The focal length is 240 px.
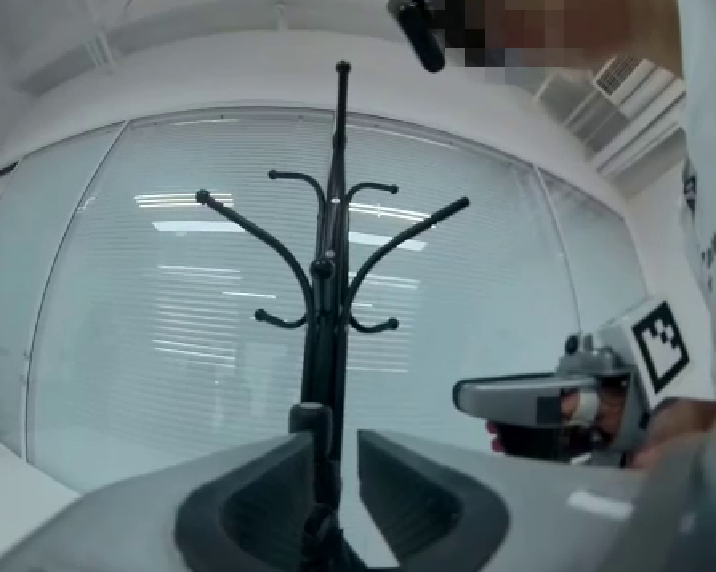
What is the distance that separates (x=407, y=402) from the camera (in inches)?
30.22

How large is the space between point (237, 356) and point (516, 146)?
1.99 m

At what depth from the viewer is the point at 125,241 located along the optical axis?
2.427 feet

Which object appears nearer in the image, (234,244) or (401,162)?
(234,244)

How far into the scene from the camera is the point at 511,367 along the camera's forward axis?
90.4 cm

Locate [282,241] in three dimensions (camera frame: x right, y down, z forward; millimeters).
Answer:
(-270, -168, 851)

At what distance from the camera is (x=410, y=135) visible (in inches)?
49.81

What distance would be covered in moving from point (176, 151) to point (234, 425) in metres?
1.29

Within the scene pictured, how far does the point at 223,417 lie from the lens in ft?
1.98

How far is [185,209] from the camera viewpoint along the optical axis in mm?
843

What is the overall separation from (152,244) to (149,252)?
37mm

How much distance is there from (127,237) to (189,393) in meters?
0.72

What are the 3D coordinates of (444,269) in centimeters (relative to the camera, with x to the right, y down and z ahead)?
(35.3, -6.8, 98.3)

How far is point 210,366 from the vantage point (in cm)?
65.3

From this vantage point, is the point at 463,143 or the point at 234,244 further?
the point at 463,143

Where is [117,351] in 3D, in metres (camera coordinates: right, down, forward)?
(-0.851, 0.214, 0.591)

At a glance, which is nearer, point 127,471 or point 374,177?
point 127,471

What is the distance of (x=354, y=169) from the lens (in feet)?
3.56

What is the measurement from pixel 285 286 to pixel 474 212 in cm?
96.1

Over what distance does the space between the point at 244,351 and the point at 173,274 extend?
0.41 metres

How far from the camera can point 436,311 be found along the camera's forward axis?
35.78 inches
